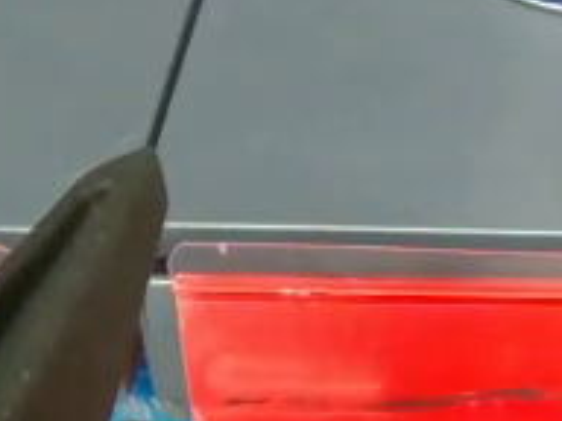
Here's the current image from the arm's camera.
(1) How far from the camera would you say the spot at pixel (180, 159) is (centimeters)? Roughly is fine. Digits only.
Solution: 21
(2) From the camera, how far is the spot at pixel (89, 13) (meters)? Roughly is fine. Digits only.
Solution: 0.25
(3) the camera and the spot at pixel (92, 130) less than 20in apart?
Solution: yes
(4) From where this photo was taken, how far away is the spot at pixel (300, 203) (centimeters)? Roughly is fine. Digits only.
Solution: 20
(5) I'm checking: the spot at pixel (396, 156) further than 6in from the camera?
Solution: yes
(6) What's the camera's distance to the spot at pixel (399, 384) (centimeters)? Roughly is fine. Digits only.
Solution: 20
